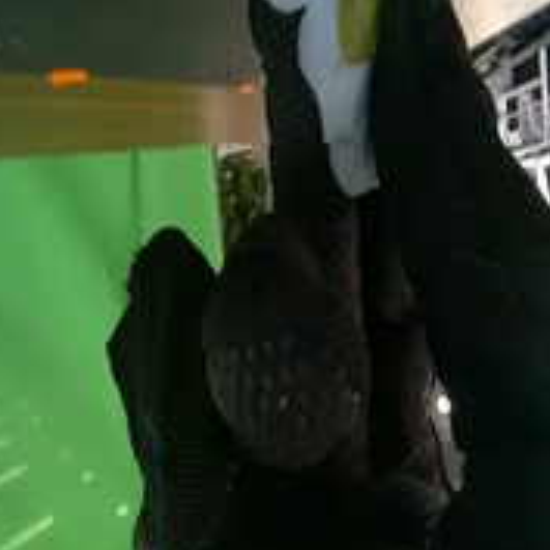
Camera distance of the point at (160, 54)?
roughly 249 millimetres
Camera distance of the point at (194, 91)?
roughly 317 millimetres
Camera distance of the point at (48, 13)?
roughly 183 millimetres
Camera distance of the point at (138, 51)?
roughly 235 millimetres
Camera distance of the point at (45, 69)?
roughly 221 millimetres
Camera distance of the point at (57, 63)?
roughly 221 millimetres
